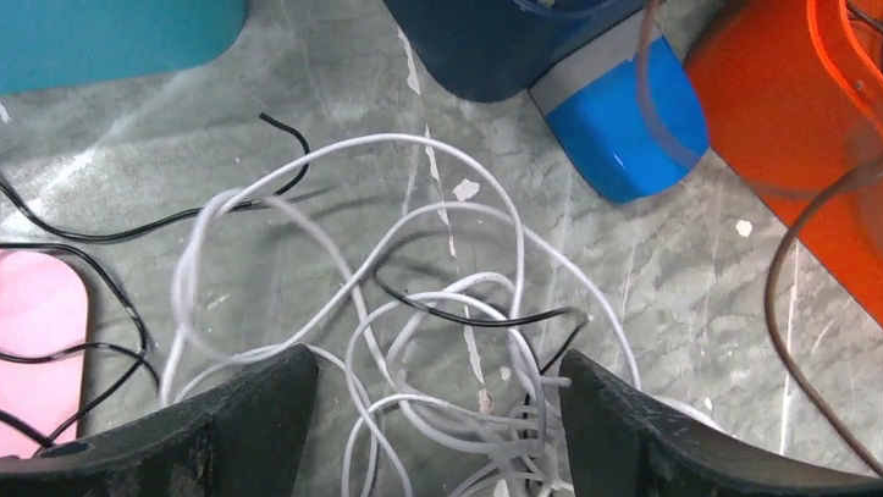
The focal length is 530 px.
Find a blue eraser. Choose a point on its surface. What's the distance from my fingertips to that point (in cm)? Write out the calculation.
Where the fingertips would meet: at (433, 358), depth ≈ 14.9 cm
Blue eraser: at (584, 94), depth ≈ 15.9 cm
Forward = object depth - fingertip depth = 15.9 - 14.9 = 1.0 cm
Right of the fingertips ≈ 4.5 cm
Down from the fingertips ≈ -7.8 cm
Distance = √(forward² + right² + down²) = √(1.0² + 4.5² + (-7.8)²) = 9.1 cm
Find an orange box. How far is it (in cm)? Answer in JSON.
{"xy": [807, 110], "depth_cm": 16.1}
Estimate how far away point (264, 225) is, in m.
0.151
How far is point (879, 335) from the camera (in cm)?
22.0
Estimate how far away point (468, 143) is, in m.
0.170
